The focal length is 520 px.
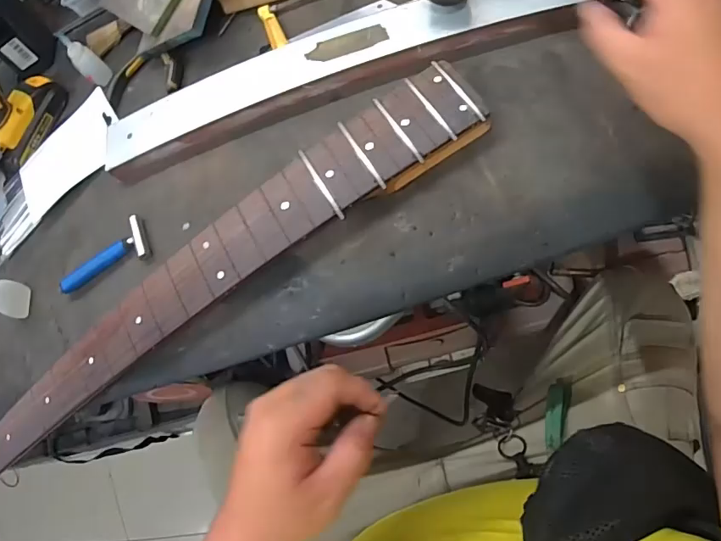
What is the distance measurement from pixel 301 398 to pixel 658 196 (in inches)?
11.95

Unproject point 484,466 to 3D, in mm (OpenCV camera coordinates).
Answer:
(121, 204, 500)

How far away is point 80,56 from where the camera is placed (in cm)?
47.1

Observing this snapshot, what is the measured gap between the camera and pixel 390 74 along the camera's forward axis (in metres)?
0.411

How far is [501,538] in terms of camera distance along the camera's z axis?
0.332m

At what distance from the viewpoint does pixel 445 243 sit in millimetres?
380

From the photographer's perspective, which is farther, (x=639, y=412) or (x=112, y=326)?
(x=639, y=412)

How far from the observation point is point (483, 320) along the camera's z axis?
688 millimetres

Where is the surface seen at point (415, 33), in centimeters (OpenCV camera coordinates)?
(4.1, -19.7, 40.3)

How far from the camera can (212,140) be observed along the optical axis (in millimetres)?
445

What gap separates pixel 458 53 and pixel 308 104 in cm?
13.4

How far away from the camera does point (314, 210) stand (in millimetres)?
380

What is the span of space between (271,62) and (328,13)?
94mm

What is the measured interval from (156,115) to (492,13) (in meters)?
0.313

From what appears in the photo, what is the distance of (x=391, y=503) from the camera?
0.503m

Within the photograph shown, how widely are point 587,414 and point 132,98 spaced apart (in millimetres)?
579

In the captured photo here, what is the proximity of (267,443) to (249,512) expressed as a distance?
0.049 metres

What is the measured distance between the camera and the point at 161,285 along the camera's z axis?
1.314ft

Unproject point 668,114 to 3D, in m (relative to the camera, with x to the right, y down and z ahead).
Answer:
(0.161, -0.083, 0.232)

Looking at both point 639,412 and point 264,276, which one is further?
point 639,412
